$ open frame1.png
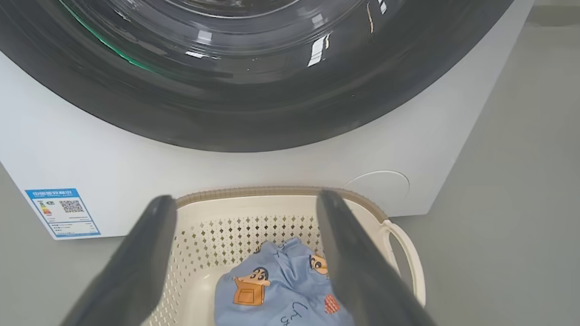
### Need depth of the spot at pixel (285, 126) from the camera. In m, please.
0.374 metres

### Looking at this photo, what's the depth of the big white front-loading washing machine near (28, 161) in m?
0.406 metres

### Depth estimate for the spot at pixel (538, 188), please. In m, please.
0.695 metres

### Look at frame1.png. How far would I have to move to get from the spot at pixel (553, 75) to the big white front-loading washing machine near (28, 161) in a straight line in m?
1.203 metres

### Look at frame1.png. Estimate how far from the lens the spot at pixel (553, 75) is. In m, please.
1.012 metres

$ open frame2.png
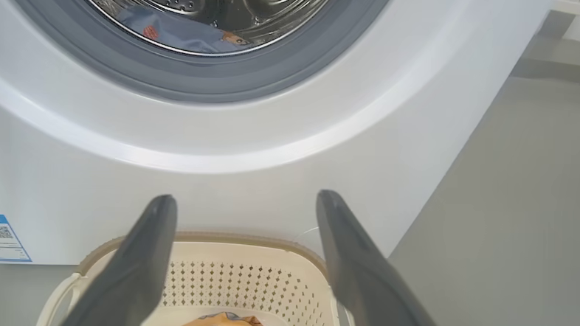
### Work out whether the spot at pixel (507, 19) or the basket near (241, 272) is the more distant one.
The basket near (241, 272)

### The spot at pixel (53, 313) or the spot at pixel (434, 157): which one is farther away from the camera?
The spot at pixel (434, 157)

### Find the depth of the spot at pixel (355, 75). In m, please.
0.355 metres

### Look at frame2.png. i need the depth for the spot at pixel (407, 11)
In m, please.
0.321 metres

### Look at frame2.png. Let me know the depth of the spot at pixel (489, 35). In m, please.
0.326 metres

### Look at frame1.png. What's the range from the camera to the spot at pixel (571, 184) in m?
0.709 metres

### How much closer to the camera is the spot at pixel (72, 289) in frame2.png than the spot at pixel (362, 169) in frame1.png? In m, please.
0.161 metres

